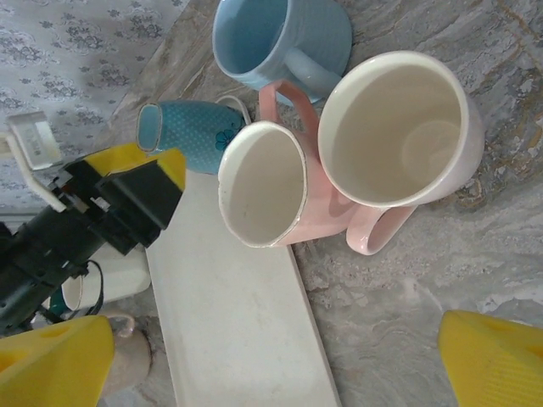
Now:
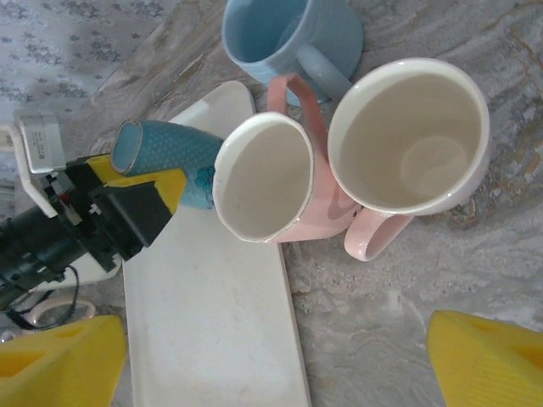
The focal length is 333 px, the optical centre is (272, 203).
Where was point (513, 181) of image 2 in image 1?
[517, 157]
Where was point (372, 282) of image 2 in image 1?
[386, 273]
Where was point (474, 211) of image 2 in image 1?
[481, 192]
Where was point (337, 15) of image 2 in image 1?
[320, 14]
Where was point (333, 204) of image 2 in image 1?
[333, 202]
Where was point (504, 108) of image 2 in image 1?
[500, 84]
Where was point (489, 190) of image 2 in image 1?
[494, 169]
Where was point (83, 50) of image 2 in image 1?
[94, 79]
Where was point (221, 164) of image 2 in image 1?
[223, 176]
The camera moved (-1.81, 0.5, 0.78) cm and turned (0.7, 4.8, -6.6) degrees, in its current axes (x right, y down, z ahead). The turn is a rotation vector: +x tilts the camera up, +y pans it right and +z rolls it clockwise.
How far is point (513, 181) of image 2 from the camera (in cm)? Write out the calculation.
In image 1: (517, 157)
Lens distortion: small
Without the rotation = (517, 157) rotated by (-0.7, -4.8, 6.6) degrees = (479, 189)
Parallax in x = 479 - 513 = -34 px
Pixels from centre = 479 - 272 = 207 px
Depth = (focal length * move right - pixels from centre * move ahead) / parallax = (333 * (-1.81) - 207 * 0.78) / (-34) = (-602.73 - 161.46) / (-34) = -764.19 / (-34) = 22.5 cm
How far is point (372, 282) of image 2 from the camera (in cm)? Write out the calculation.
In image 1: (386, 273)
Lens distortion: small
Without the rotation = (386, 273) rotated by (-0.7, -4.8, 6.6) degrees = (347, 286)
Parallax in x = 347 - 372 = -25 px
Pixels from centre = 347 - 272 = 75 px
Depth = (focal length * move right - pixels from centre * move ahead) / parallax = (333 * (-1.81) - 75 * 0.78) / (-25) = (-602.73 - 58.5) / (-25) = -661.23 / (-25) = 26.4 cm
